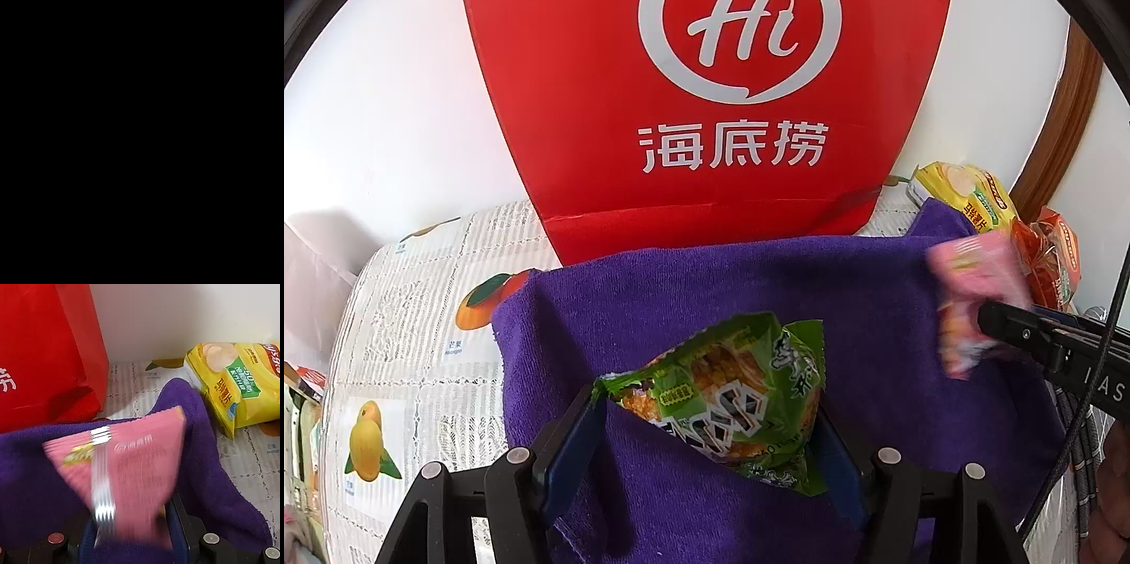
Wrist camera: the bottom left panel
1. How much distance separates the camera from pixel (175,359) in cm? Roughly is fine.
29 cm or so.
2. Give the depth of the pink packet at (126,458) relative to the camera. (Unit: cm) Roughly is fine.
Around 9 cm.
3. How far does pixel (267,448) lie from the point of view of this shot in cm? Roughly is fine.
20 cm, roughly.
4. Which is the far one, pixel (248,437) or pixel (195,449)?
Farther: pixel (248,437)
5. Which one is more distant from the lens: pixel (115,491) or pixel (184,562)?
pixel (115,491)
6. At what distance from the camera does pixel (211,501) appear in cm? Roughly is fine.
Estimated at 14 cm.
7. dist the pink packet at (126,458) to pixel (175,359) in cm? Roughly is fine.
The distance is about 24 cm.
